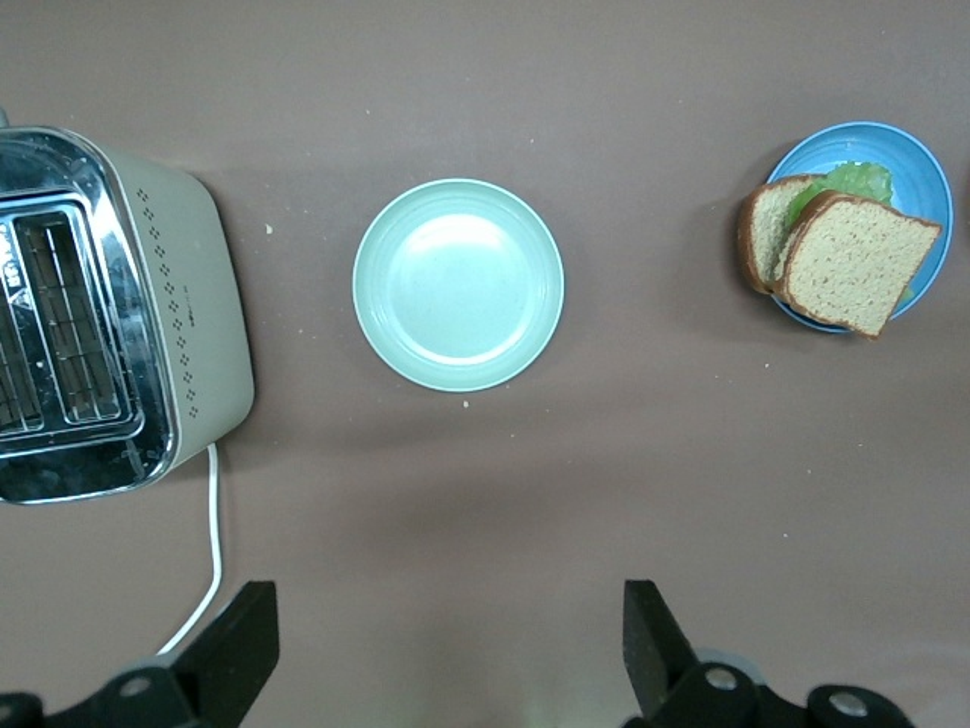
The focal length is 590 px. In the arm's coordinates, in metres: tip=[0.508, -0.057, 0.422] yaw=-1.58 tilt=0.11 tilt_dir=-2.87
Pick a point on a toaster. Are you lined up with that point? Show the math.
Toaster: pixel (126, 370)
Going straight down, the gripper lands at: (465, 351)
Gap right in the picture ≈ -0.228 m
Gap up in the picture ≈ 0.022 m (measured in the arm's xy plane; from this camera angle, the point appears below the landing spot)
Picture right, in the arm's axes = (cos(yaw), sin(yaw)) = (cos(-1.58), sin(-1.58)) = (-0.009, -1.000)
Picture up, in the arm's axes = (-sin(yaw), cos(yaw)) = (1.000, -0.009)
Move = gap right × picture right + gap up × picture up = -0.228 × (-0.009, -1.000) + 0.022 × (1.000, -0.009) = (0.024, 0.228) m
Target = tip + move = (0.508, -0.057) + (0.024, 0.228) = (0.532, 0.171) m
Distance to move = √(0.024² + 0.228²) = 0.229 m
Lined up (within 0.02 m)? 0.229 ≥ 0.02, so no
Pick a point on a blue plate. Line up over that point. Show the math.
Blue plate: pixel (459, 287)
Going straight down, the gripper lands at: (465, 351)
Gap right in the picture ≈ -0.005 m
Gap up in the picture ≈ 0.063 m
Picture right, in the arm's axes = (cos(yaw), sin(yaw)) = (cos(-1.58), sin(-1.58)) = (-0.009, -1.000)
Picture up, in the arm's axes = (-sin(yaw), cos(yaw)) = (1.000, -0.009)
Move = gap right × picture right + gap up × picture up = -0.005 × (-0.009, -1.000) + 0.063 × (1.000, -0.009) = (0.063, 0.004) m
Target = tip + move = (0.508, -0.057) + (0.063, 0.004) = (0.571, -0.053) m
Distance to move = √(0.063² + 0.004²) = 0.063 m
Lined up already (within 0.02 m)? 0.063 ≥ 0.02, so no
